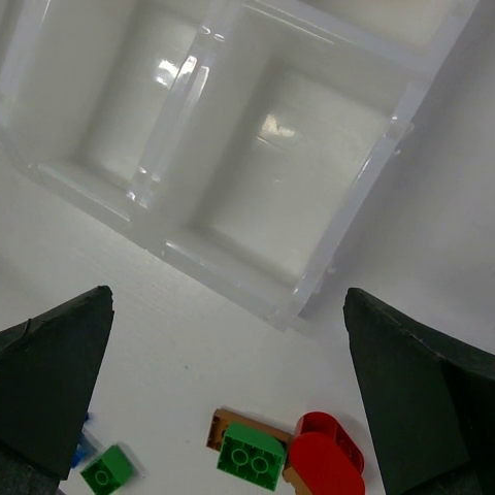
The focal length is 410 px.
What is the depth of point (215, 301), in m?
0.332
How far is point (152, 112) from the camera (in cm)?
32.8
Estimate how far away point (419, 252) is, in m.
0.286
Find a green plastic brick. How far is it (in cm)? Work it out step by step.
Location: (252, 456)
Opposite edges: (222, 444), (282, 467)
Size in the image = √((282 - 222)² + (467 - 444)²) = 64 px
Real size ≈ 4.9 cm
Depth = focal length × real size / size in the image = 410 × 4.9 / 64 = 31.4 cm
